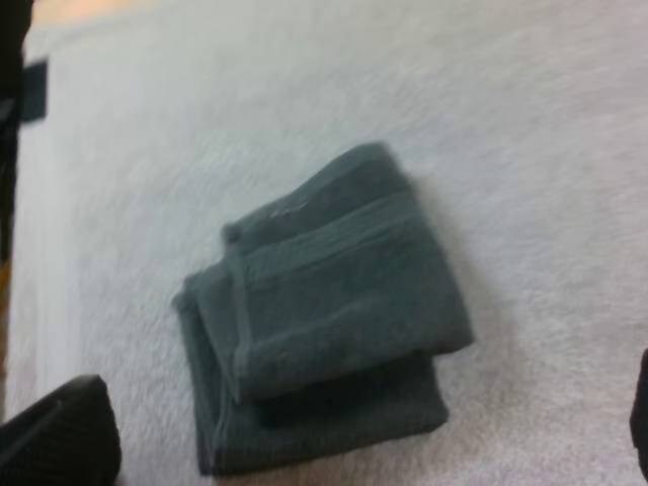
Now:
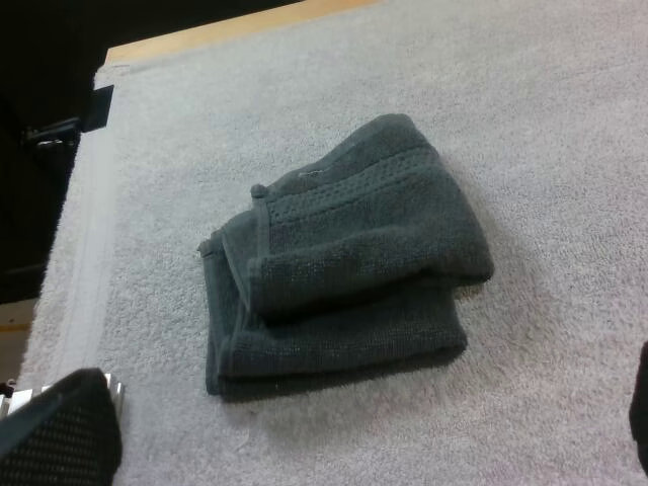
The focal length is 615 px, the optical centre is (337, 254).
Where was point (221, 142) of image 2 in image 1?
[179, 148]
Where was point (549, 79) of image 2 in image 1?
[530, 80]
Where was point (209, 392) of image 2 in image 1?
[201, 471]
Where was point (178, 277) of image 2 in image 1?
[152, 328]
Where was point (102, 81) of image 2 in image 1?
[33, 52]
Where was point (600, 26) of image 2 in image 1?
[586, 7]
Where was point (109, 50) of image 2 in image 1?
[36, 4]
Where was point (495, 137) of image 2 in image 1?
[473, 157]
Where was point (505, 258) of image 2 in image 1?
[482, 310]
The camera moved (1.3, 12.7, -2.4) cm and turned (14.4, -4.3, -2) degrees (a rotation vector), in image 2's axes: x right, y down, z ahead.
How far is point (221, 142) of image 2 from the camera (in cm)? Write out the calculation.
Match in image 1: (179, 148)
Lens distortion: small
Corrected for the turn = (179, 148) rotated by (-14.4, 4.3, 2) degrees = (230, 300)
Disparity in y = 300 - 142 = 158 px
Pixels from centre = 300 - 254 = 46 px
Depth = (focal length × move down - pixels from centre × move ahead) / disparity = (615 × 12.7 - 46 × (-2.4)) / 158 = (7810.5 - (-110.4)) / 158 = 7920.9 / 158 = 50.1 cm
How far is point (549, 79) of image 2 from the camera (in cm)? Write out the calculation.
Match in image 1: (530, 80)
Lens distortion: small
Corrected for the turn = (530, 80) rotated by (-14.4, 4.3, 2) degrees = (577, 244)
Disparity in y = 244 - 79 = 165 px
Pixels from centre = 244 - 254 = -10 px
Depth = (focal length × move down - pixels from centre × move ahead) / disparity = (615 × 12.7 - (-10) × (-2.4)) / 165 = (7810.5 - 24) / 165 = 7786.5 / 165 = 47.2 cm
